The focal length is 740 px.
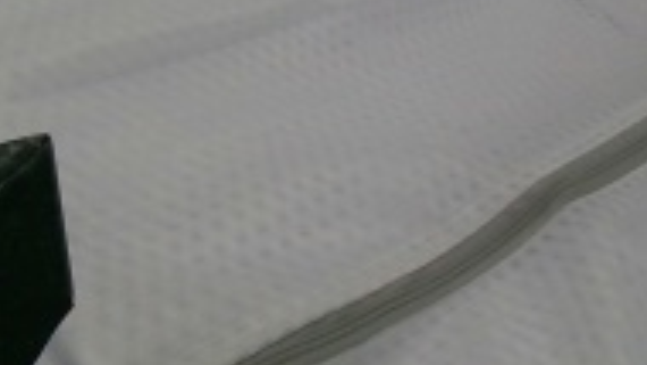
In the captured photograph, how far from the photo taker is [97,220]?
204mm

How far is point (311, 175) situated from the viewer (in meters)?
0.232

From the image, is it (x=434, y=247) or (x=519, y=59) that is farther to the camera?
(x=519, y=59)

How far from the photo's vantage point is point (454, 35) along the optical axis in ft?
0.993

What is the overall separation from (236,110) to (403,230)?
0.223ft

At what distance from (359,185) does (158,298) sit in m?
0.073

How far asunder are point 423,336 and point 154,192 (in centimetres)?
8.6

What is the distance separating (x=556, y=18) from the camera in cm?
33.0

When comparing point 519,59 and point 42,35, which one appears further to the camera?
point 519,59

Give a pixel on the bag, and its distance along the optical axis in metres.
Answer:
(314, 114), 0.251 metres

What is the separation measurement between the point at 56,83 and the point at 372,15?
128 millimetres

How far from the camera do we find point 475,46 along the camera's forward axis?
11.85 inches

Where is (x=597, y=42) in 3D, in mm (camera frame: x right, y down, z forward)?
(124, -63, 325)

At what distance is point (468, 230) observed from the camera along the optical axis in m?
0.230

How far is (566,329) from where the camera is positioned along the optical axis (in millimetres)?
214

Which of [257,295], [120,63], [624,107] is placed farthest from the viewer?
[624,107]

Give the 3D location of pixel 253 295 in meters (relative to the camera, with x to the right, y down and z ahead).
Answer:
(-0.018, 0.030, 0.198)

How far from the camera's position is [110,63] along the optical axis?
0.245 metres
